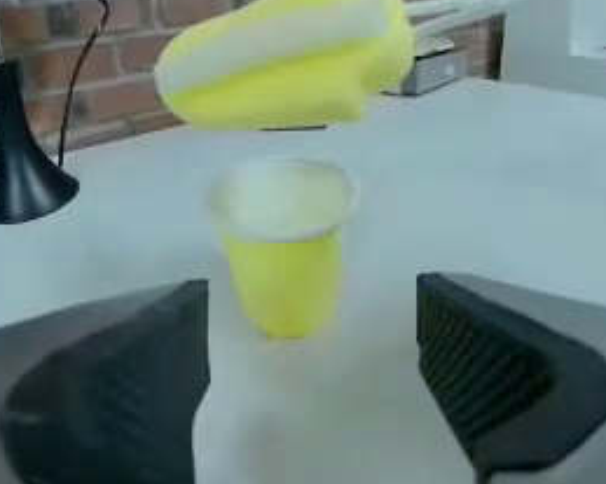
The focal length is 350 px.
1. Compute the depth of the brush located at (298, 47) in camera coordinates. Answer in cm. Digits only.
8.6
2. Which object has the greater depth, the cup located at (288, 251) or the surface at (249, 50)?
cup located at (288, 251)
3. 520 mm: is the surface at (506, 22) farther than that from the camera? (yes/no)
yes
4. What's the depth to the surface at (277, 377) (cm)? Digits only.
18.0
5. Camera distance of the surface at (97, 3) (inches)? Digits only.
13.2
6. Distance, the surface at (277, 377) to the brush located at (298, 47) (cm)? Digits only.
15.1
